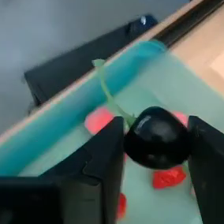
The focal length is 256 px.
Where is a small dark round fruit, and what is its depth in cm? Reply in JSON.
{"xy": [157, 137], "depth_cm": 9.8}
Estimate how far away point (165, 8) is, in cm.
167.2
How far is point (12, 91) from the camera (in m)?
1.19
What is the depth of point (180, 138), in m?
0.10
